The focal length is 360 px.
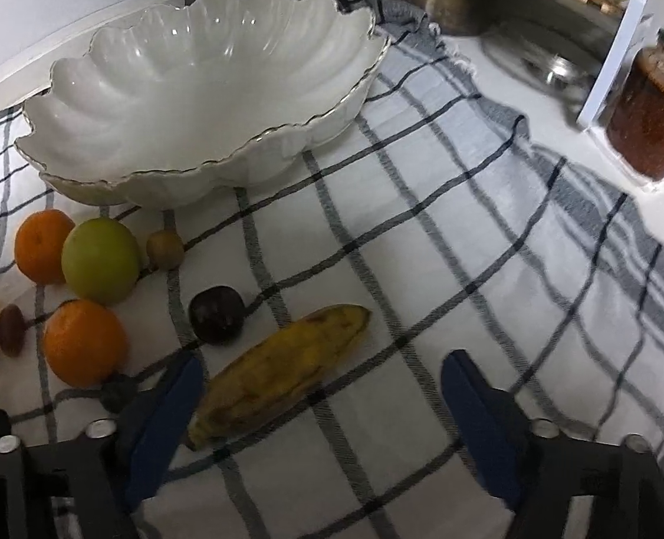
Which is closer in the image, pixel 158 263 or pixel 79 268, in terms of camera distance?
pixel 79 268

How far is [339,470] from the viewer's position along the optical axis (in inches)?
5.90

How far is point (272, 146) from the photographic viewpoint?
16.1 cm

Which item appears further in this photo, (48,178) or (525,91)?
(525,91)

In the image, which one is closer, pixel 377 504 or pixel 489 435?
pixel 489 435

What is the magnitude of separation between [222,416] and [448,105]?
277 millimetres

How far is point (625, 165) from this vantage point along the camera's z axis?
0.881ft

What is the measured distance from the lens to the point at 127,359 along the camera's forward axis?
0.559 feet

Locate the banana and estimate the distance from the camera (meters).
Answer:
(282, 378), 0.149 meters

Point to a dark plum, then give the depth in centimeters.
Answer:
[215,321], 16.7 centimeters

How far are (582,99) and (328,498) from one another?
0.474 metres

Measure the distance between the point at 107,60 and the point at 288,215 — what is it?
254mm

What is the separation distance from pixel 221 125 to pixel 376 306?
0.181 meters

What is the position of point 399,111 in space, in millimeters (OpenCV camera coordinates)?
(55, -127, 271)

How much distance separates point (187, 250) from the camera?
0.206 meters

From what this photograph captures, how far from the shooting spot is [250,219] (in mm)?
218

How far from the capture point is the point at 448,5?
1.088ft

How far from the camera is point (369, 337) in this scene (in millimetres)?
184

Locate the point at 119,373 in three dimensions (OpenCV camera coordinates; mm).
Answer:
(-112, 56, 164)
